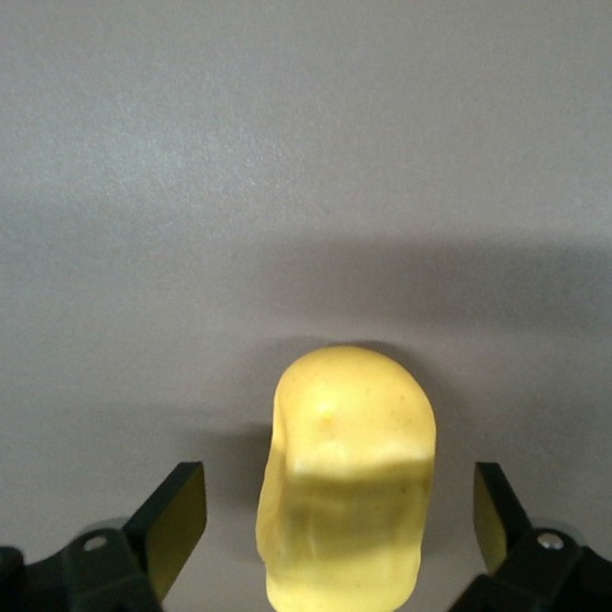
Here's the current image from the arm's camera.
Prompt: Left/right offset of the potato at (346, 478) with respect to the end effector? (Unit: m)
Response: right: 0.003

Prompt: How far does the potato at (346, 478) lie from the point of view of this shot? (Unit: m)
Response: 0.140

